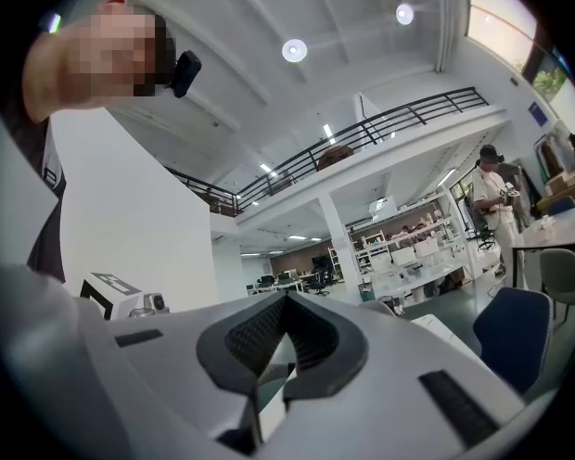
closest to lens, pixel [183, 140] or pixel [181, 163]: Pixel [183, 140]
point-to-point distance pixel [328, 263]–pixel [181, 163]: 7.51 metres
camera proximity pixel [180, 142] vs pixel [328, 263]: Pixel [180, 142]
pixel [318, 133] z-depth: 4.42 metres
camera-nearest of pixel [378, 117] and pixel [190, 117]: Pixel [378, 117]
